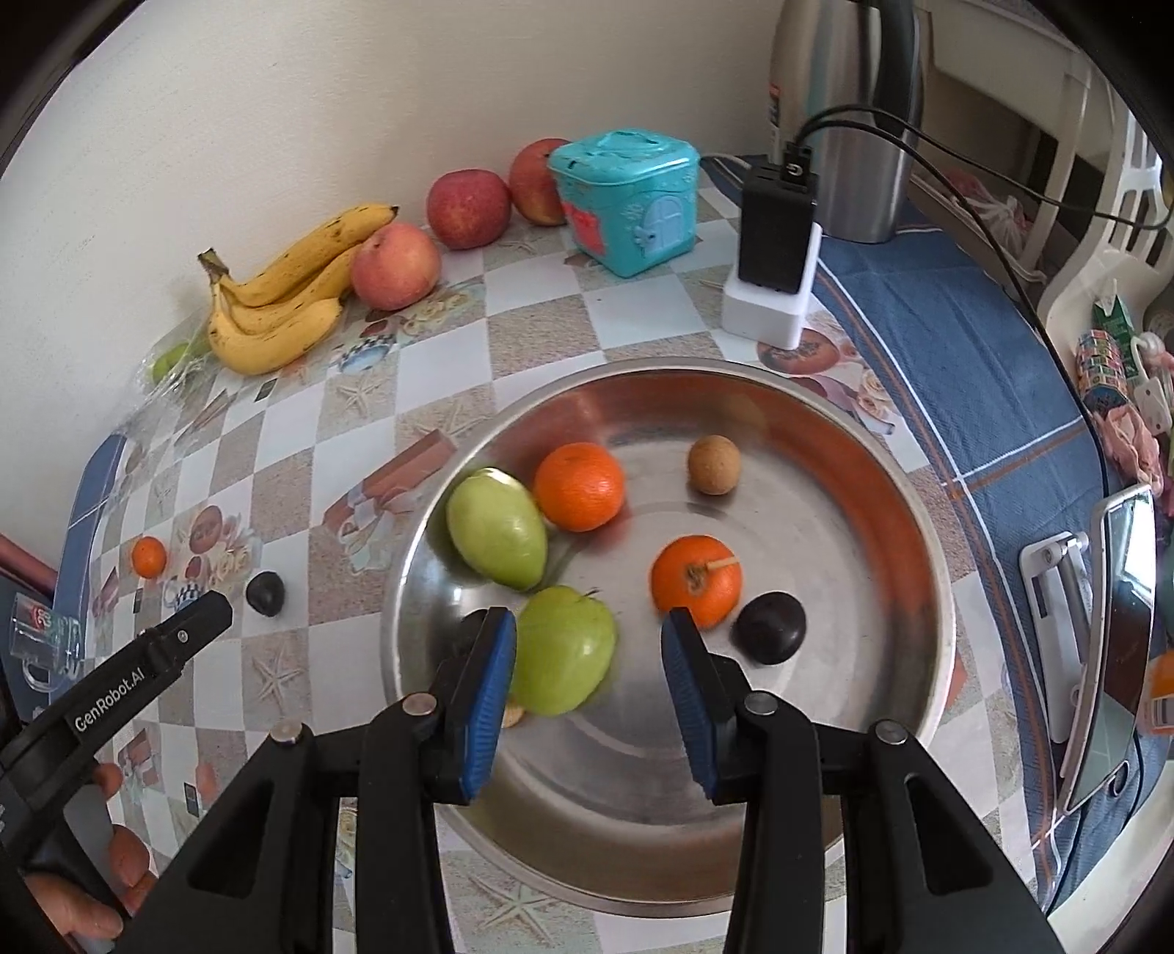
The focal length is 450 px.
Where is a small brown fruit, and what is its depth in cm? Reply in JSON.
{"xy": [712, 464], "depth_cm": 19.0}
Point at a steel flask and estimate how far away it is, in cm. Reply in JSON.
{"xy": [858, 183], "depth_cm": 23.5}
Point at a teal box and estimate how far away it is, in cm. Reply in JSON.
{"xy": [624, 197], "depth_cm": 22.1}
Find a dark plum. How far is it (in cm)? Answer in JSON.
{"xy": [771, 627], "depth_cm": 15.5}
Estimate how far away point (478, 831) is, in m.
0.132
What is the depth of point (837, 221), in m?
0.268
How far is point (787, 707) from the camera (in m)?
0.072
